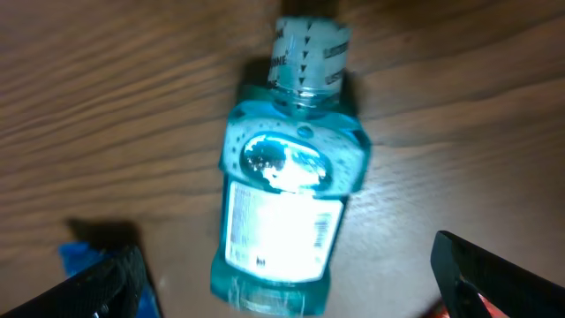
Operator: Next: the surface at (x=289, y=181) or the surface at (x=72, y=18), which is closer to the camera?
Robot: surface at (x=289, y=181)
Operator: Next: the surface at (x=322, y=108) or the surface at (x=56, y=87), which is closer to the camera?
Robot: surface at (x=322, y=108)
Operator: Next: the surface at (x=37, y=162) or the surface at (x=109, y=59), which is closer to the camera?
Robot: surface at (x=109, y=59)
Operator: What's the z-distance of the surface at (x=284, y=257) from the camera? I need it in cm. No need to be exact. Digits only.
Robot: 15
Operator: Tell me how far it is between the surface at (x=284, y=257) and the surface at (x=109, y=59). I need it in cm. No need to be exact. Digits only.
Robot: 15
